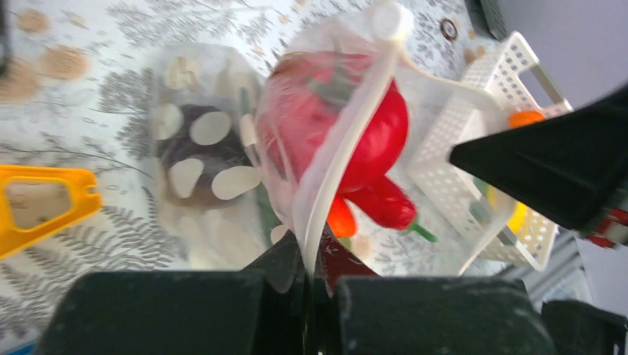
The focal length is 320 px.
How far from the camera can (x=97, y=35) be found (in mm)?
277

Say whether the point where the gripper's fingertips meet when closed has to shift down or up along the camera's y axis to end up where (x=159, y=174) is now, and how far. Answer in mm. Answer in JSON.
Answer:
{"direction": "up", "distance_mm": 24}

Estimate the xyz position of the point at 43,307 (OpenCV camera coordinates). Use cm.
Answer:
(-19.8, 9.2, 22.9)

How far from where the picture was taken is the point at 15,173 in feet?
0.73

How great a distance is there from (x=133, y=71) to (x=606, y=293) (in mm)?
836

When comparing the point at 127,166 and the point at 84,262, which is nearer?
the point at 84,262

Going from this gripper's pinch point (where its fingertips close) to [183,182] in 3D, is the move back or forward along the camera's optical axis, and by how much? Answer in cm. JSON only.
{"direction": "forward", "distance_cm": 11.9}

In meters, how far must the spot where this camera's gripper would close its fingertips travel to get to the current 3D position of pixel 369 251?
0.25

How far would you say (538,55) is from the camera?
0.60 m

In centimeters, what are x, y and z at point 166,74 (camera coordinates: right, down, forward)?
(-14.1, -10.1, 29.9)

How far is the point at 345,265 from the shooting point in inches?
3.40

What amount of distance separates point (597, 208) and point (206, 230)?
0.27 metres

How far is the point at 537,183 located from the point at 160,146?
28.1cm

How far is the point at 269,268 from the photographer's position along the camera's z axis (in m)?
0.08

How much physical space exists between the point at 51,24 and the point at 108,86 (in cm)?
6.3

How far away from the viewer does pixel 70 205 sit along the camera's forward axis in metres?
0.25

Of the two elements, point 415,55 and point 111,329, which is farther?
point 415,55

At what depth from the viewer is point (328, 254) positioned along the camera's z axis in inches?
3.75

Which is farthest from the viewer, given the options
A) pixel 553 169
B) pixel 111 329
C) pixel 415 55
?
pixel 415 55

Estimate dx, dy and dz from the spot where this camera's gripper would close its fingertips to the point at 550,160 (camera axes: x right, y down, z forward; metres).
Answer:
(0.134, -0.030, 0.027)

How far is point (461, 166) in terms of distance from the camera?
209 millimetres

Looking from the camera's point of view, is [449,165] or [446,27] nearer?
[449,165]

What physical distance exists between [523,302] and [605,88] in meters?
0.71

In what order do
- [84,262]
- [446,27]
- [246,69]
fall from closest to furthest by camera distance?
[84,262] → [246,69] → [446,27]

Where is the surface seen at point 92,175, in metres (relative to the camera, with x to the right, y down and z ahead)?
(-0.175, -0.004, 0.247)

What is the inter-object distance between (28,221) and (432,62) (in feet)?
1.72

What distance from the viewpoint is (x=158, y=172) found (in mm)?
276
